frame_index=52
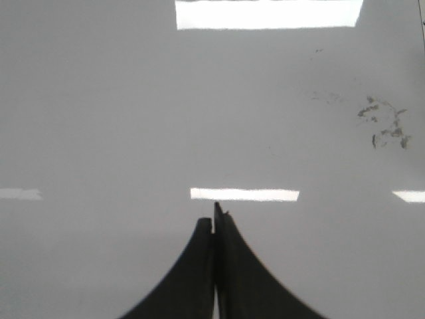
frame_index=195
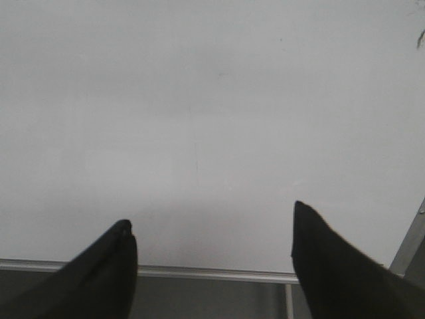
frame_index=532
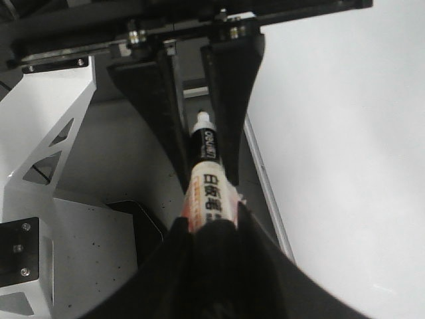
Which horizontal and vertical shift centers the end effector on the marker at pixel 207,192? 0.4 centimeters left, 1.3 centimeters up
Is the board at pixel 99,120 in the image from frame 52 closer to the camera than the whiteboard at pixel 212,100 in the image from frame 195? Nope
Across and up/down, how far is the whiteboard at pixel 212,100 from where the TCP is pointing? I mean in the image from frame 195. 0.2 centimeters left, 1.2 centimeters up
